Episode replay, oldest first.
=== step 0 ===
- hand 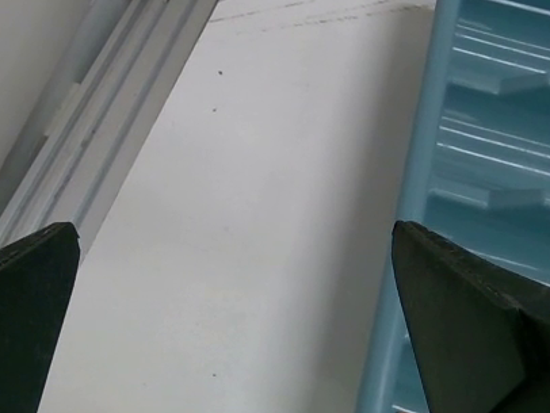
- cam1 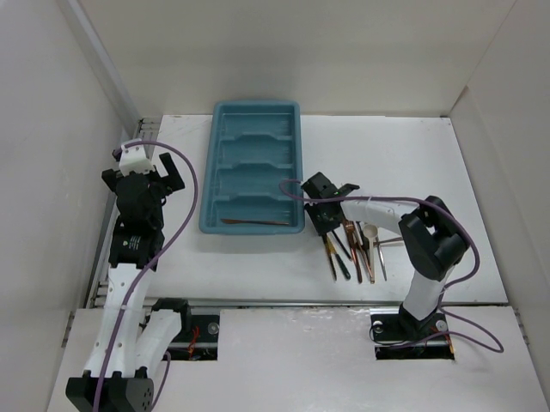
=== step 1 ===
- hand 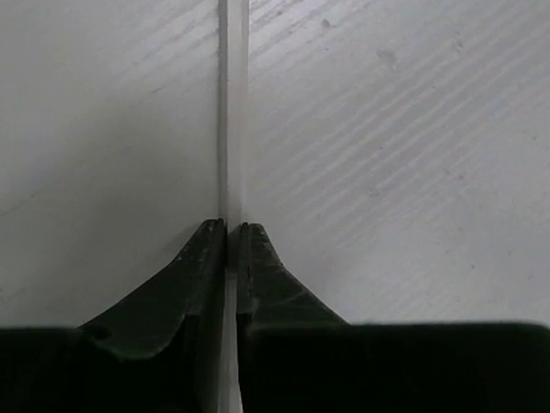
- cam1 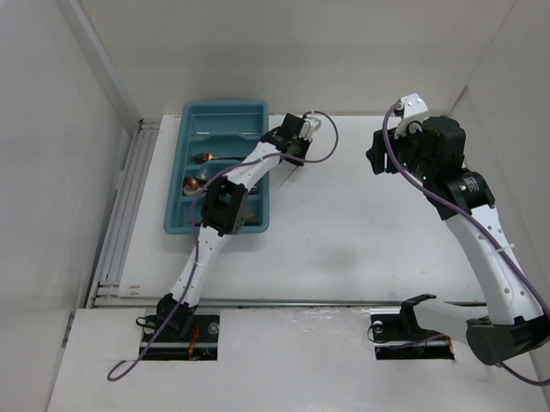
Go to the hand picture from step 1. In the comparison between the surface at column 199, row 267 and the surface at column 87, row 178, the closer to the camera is the surface at column 199, row 267.
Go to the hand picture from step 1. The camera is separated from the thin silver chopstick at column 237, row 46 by 13.9 centimetres.
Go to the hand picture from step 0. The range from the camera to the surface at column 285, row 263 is 44.5 centimetres.
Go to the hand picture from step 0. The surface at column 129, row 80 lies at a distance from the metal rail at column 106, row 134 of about 7.0 centimetres.
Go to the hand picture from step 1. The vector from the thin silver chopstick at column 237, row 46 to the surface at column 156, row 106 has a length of 2.7 centimetres.
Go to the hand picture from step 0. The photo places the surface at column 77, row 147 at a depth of 50.4 centimetres.
